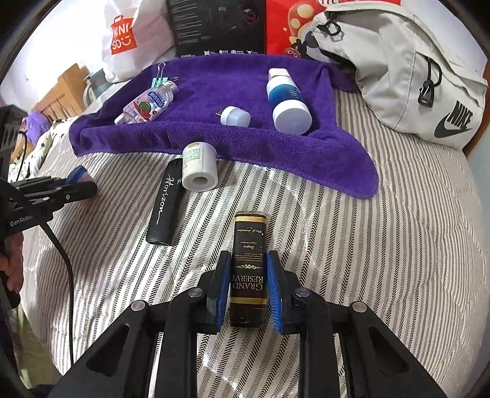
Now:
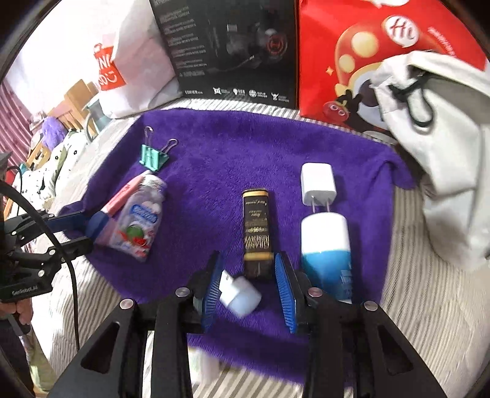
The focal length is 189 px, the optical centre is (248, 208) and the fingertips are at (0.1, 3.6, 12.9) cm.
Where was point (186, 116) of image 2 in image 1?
[186, 60]
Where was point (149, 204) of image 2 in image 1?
[163, 93]
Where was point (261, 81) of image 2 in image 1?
[239, 43]
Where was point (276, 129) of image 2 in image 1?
[251, 61]
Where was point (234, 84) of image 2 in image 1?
[220, 47]
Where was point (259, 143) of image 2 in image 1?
[240, 71]
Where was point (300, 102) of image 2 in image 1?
[267, 52]
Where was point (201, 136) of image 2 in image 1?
[198, 71]
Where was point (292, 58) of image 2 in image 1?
[261, 26]
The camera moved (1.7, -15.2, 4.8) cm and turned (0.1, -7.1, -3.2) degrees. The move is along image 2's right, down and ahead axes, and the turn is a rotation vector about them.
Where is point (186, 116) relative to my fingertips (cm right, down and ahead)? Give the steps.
Same point in image 1: (186, 60)
Lens distortion: too large to triangulate
Estimated depth ≈ 21.3 cm
Right of the camera ≈ -8.1 cm
Down from the camera ≈ -11.9 cm
From the fingertips = (right, down, depth) - fingertips = (-8.1, -11.9, 21.3) - (0.1, 3.6, 12.9) = (-8.2, -15.5, 8.4) cm
If I closed now, would that point be between the fingertips? no
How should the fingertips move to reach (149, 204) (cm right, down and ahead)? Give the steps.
Same point in image 1: (163, 93)
Lens distortion: too large to triangulate
Estimated depth ≈ 16.1 cm
Right of the camera ≈ -9.4 cm
Down from the camera ≈ -0.3 cm
From the fingertips = (right, down, depth) - fingertips = (-9.4, -0.3, 16.1) - (0.1, 3.6, 12.9) = (-9.5, -3.9, 3.2) cm
If I closed now, would that point be between the fingertips? no
